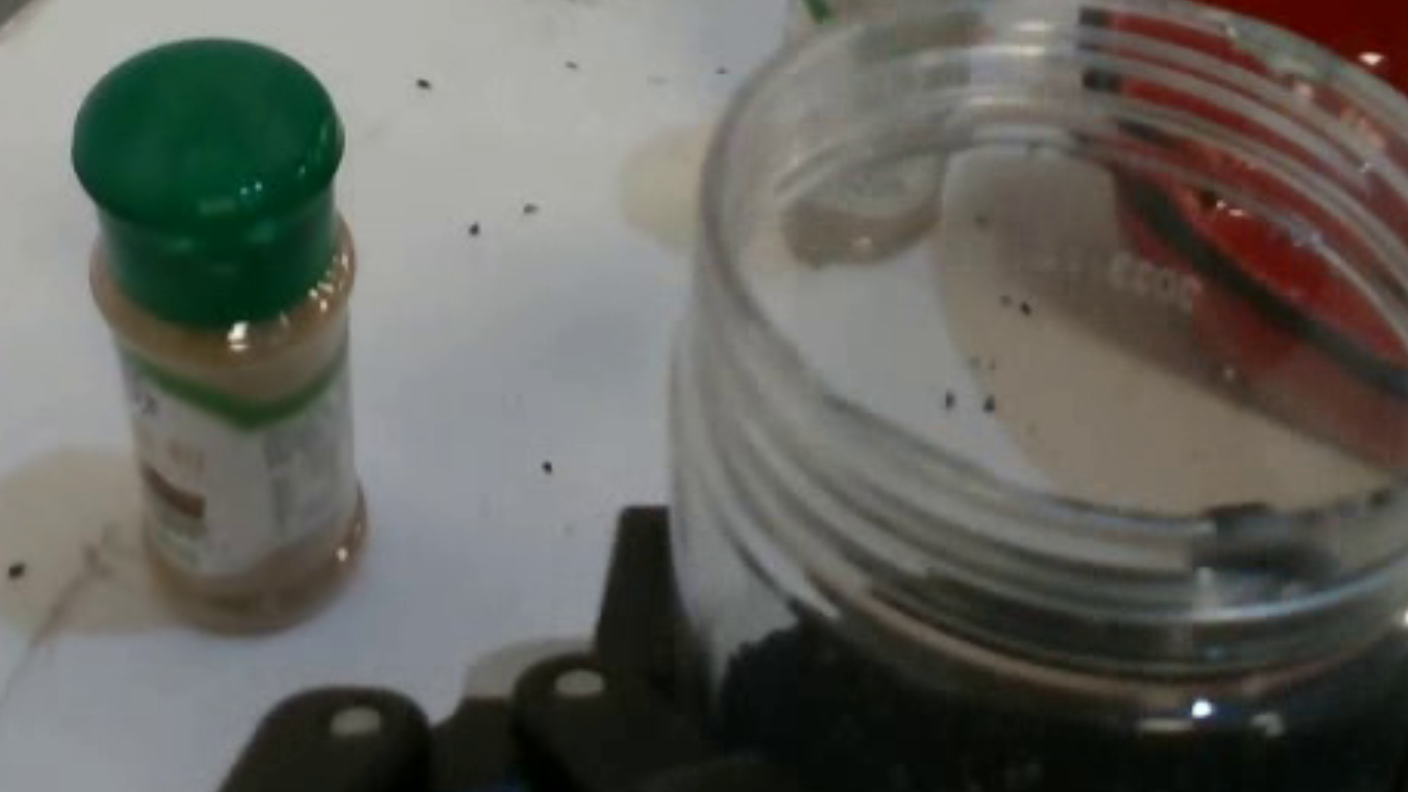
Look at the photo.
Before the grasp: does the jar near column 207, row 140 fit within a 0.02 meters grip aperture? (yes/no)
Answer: no
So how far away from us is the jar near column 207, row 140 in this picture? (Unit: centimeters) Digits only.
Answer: 25.7
